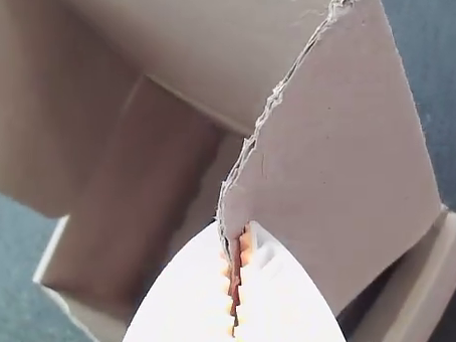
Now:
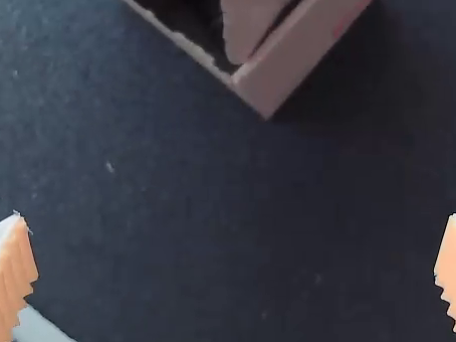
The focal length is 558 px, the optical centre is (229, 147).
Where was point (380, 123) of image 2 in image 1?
out of view
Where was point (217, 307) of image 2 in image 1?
out of view
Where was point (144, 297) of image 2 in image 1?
out of view
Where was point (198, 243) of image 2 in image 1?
out of view
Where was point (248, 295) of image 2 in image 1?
out of view
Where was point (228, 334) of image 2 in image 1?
out of view
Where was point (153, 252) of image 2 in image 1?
out of view
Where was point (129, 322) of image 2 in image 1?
out of view
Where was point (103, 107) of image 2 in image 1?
out of view
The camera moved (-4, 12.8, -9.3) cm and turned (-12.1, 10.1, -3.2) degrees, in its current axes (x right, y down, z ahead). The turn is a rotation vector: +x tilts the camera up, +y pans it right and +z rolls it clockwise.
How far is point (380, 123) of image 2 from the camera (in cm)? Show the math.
Same point in image 1: out of view, so can't triangulate
Depth by eye ~ 36.4 cm
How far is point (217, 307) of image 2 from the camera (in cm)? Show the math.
Same point in image 1: out of view, so can't triangulate
Depth by eye ~ 36.7 cm
